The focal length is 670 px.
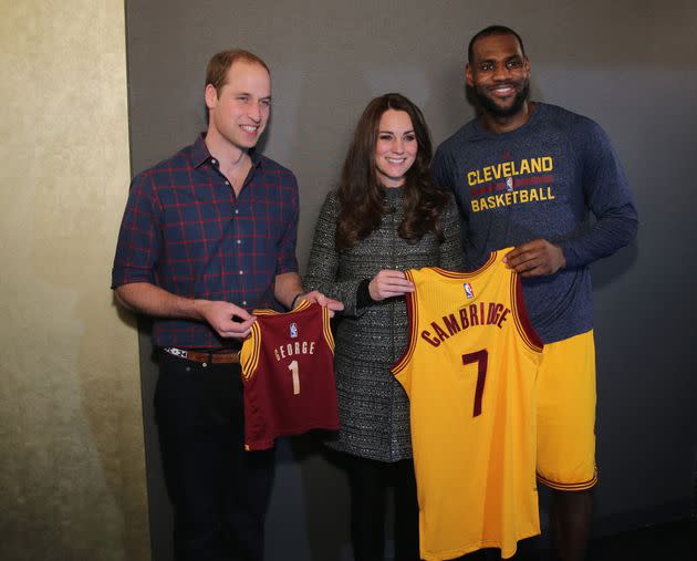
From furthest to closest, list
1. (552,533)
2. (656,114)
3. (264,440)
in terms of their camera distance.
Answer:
(656,114) → (552,533) → (264,440)

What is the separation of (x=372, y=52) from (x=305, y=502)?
1.72m

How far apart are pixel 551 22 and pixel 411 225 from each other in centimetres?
119

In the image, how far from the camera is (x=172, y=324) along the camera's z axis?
2033 mm

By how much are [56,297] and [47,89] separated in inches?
26.9

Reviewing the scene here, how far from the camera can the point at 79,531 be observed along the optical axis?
241 centimetres

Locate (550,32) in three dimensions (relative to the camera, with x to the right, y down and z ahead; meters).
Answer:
(0.80, -0.98, 2.67)

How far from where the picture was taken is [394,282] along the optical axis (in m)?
1.95

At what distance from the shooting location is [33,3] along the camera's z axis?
7.04 ft

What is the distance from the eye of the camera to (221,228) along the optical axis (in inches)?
78.8

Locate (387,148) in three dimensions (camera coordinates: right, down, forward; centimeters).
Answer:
(12, -41, 210)

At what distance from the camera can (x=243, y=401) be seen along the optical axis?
2045 millimetres

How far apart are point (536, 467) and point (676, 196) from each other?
1423 mm

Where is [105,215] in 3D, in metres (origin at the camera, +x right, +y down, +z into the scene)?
(-0.82, -0.22, 2.28)

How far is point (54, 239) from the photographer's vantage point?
89.0 inches

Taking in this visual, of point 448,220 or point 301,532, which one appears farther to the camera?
point 301,532

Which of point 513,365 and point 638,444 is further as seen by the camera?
point 638,444

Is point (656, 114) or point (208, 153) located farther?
point (656, 114)

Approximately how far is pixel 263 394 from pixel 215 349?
0.21 meters

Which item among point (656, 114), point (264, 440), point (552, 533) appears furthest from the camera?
point (656, 114)

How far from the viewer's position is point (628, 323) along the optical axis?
293cm

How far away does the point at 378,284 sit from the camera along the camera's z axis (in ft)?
6.41

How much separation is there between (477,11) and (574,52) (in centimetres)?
45
